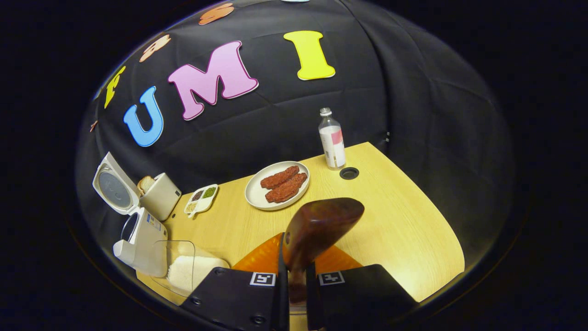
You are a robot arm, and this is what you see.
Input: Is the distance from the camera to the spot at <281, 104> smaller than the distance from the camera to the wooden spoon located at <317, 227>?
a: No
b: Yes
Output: a: No
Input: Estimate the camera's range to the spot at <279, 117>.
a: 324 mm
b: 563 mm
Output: b: 563 mm
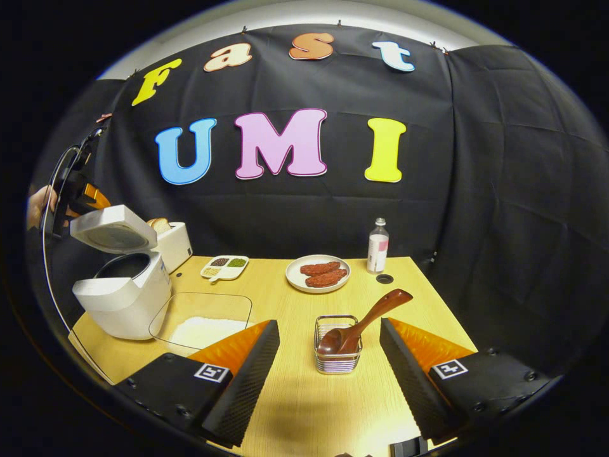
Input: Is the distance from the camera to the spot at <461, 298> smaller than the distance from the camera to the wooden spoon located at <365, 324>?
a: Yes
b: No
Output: b: No
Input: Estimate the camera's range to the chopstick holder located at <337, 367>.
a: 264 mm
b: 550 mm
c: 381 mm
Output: a: 264 mm
